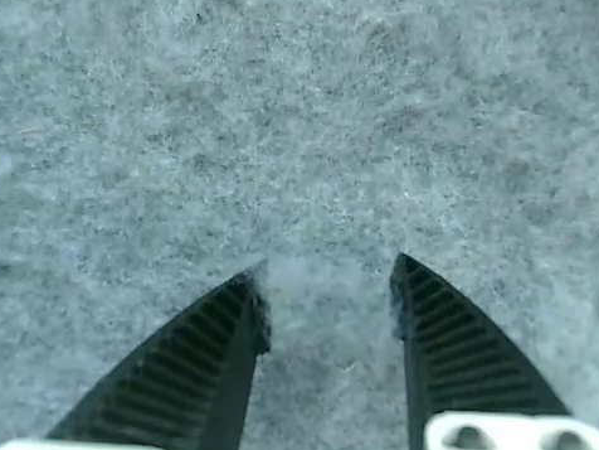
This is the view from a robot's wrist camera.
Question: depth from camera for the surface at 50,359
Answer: 137 mm.

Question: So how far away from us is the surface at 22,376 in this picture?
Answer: 137 mm.

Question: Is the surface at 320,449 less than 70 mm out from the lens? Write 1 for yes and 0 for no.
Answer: 0

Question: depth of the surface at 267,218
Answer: 133 mm.

